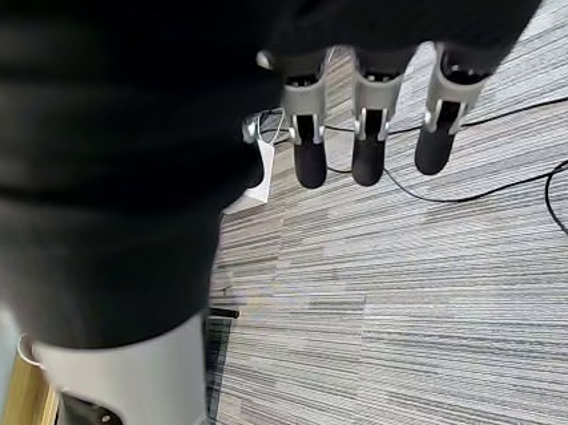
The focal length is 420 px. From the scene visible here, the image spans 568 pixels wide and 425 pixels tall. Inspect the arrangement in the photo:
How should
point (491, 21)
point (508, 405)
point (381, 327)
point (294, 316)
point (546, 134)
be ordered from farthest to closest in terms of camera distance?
point (294, 316), point (381, 327), point (546, 134), point (508, 405), point (491, 21)

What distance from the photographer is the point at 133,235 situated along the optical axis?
48mm

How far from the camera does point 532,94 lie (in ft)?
2.467

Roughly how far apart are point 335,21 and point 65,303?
0.056 m

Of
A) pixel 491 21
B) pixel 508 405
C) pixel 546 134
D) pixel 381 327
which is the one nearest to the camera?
pixel 491 21

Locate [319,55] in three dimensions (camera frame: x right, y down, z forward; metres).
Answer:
(0.010, -0.043, 0.123)

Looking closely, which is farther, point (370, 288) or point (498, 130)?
point (370, 288)

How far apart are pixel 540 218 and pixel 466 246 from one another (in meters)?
0.129

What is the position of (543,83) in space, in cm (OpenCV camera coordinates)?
(44.3, -21.9, 74.2)

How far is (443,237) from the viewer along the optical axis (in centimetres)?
80.5

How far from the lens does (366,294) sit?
91.4 cm

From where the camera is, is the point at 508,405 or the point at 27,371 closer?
the point at 508,405

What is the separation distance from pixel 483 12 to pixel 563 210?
2.322ft

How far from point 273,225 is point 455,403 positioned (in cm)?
75.4

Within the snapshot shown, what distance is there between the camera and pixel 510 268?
0.686 metres

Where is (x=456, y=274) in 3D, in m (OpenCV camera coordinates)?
(0.319, 0.115, 0.758)

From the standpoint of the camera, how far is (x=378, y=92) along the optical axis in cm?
13.8

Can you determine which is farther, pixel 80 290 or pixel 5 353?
pixel 5 353

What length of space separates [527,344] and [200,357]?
0.709 m

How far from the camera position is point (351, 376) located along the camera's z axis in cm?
87.3

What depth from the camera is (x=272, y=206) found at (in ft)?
4.380

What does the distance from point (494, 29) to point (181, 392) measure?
0.253 feet

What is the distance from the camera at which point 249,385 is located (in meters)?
1.152
